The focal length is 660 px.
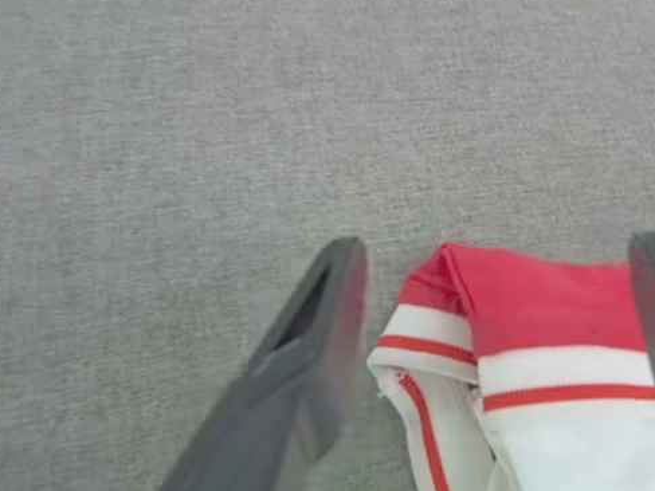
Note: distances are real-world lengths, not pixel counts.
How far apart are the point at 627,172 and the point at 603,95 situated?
1.39 inches

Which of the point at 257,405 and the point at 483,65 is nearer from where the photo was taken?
the point at 257,405

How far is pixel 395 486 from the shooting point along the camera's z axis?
188mm

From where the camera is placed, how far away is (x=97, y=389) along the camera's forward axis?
20.3cm

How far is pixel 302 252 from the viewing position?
0.215m

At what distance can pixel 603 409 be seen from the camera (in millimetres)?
152

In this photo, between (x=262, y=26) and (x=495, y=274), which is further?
(x=262, y=26)

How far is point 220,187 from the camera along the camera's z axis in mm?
226

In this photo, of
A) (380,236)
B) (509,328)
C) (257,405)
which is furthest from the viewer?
(380,236)

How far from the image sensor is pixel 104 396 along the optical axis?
202 mm

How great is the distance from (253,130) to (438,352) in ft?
0.329

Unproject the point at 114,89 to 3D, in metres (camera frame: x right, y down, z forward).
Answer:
(-0.071, -0.055, 0.246)

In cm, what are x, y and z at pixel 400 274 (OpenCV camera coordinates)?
(2.2, 0.8, 21.0)

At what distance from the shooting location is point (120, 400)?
0.202m

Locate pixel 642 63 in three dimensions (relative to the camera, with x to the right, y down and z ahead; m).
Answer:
(0.125, -0.073, 0.243)

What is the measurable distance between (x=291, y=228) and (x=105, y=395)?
0.066 metres

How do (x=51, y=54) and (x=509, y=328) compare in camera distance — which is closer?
(x=509, y=328)

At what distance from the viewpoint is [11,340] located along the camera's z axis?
0.210 meters

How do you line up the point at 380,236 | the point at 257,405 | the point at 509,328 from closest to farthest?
the point at 257,405
the point at 509,328
the point at 380,236

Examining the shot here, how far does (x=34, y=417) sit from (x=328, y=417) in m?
0.138

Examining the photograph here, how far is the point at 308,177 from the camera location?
22.6cm

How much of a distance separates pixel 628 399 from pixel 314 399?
100 mm
